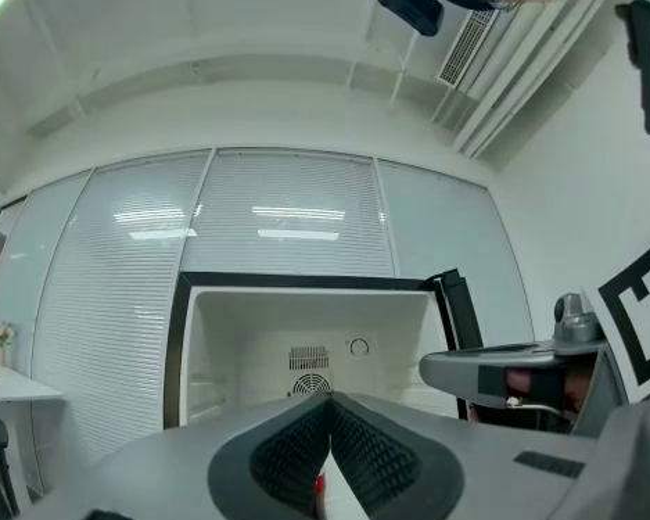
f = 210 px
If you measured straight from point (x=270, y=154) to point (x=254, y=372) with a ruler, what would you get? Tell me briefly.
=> Point (x=270, y=154) and point (x=254, y=372) sit about 132.1 cm from each other.
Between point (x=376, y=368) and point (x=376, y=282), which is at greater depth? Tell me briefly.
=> Between point (x=376, y=368) and point (x=376, y=282), the greater distance from the camera belongs to point (x=376, y=368).
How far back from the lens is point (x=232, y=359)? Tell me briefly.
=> Along the camera's viewing axis, point (x=232, y=359) is 37.6 cm out.
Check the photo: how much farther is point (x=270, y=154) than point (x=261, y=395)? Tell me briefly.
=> With point (x=261, y=395) set to zero depth, point (x=270, y=154) sits at 94.0 cm.
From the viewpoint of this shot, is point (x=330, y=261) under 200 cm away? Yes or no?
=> yes
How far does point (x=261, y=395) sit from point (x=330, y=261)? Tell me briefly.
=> The straight-line distance between point (x=330, y=261) and point (x=261, y=395) is 73.6 cm.
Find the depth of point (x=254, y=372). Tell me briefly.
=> Relative to the camera, point (x=254, y=372) sits at a depth of 38.8 cm.
